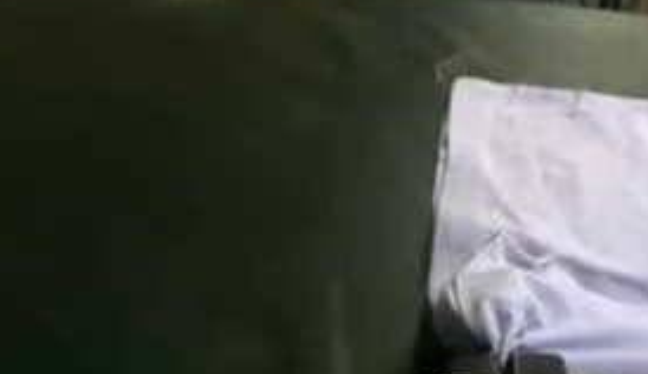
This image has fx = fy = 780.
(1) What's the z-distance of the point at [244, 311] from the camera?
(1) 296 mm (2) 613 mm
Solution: 1
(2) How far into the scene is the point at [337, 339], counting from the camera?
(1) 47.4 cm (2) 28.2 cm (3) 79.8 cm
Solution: 2
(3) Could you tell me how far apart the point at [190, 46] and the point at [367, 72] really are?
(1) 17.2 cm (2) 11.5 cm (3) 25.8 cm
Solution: 2
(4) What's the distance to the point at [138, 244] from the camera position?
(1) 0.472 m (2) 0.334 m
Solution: 2
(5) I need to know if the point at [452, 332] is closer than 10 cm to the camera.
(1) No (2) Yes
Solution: 1
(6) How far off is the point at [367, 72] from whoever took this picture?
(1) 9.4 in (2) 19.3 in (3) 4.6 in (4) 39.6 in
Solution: 2
